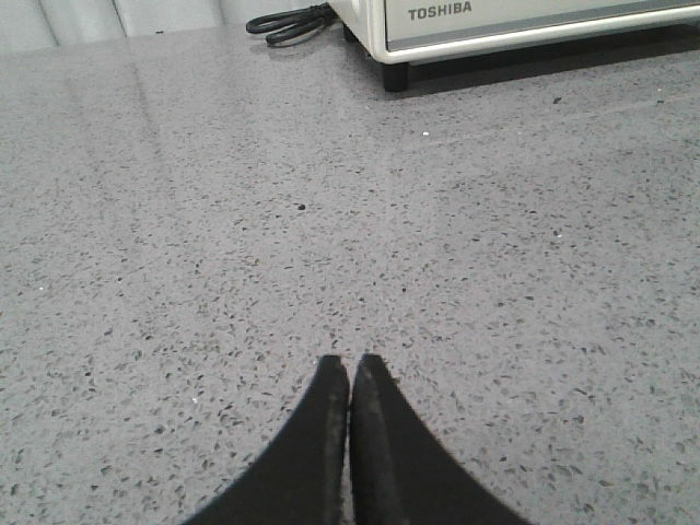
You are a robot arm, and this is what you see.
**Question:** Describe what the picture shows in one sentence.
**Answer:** A mostly bare grey speckled surface stretches out ahead of dark gripper fingers, with a bundled black cord and the lower part of a white Toshiba appliance at the far edge.

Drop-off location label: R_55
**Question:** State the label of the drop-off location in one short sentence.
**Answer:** The drop-off location label is R_55.

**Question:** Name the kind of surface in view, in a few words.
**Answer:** A grey speckled countertop.

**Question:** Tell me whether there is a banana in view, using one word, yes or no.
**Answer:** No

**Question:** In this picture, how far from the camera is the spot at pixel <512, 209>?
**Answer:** 9.5 in

